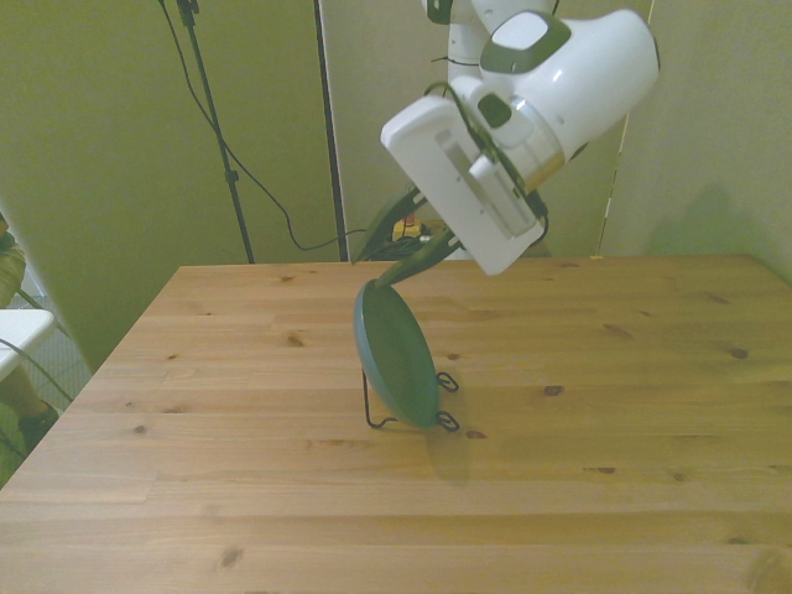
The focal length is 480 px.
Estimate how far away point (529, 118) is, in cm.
43.9
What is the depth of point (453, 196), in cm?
47.5
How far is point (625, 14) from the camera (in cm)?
43.8
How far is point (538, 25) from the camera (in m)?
0.47
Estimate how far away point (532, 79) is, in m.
0.46
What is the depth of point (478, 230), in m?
0.50
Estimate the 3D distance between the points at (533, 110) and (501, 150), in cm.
4.6
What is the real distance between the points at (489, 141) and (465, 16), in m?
0.50
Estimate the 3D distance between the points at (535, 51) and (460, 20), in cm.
44.0
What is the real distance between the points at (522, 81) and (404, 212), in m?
0.17
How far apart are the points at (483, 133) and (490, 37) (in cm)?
14.1
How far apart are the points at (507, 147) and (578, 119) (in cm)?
6.9
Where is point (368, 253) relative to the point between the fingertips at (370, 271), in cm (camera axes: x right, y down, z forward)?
-0.1, -1.8, -2.4
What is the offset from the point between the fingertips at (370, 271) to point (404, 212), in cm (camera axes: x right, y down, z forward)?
3.5, -5.7, -3.7
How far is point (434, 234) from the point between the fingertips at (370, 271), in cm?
7.9
